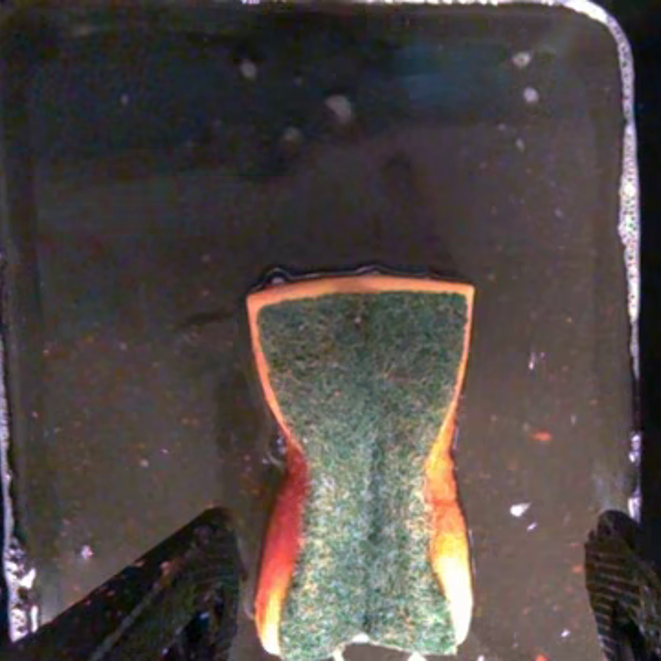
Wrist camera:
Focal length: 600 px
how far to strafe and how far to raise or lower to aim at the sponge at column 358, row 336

0.5 inches left, 0.5 inches up

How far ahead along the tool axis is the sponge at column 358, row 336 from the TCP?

Around 1.9 inches

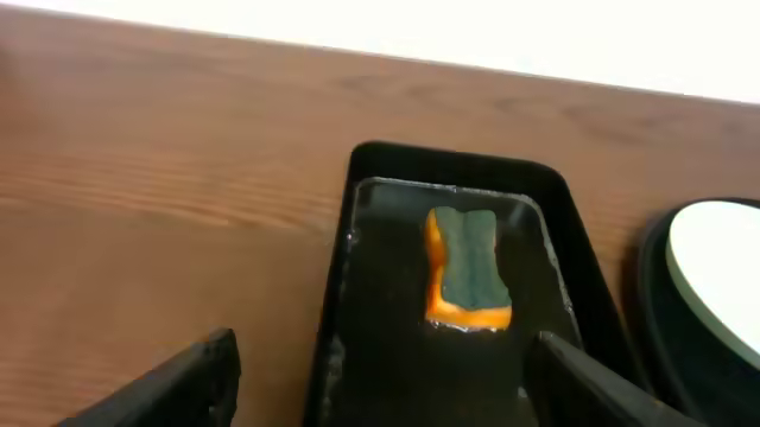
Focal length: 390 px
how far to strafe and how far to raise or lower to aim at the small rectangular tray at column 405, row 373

0.6 inches right, 4.8 inches down

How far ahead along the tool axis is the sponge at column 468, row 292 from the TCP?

Around 5.4 inches

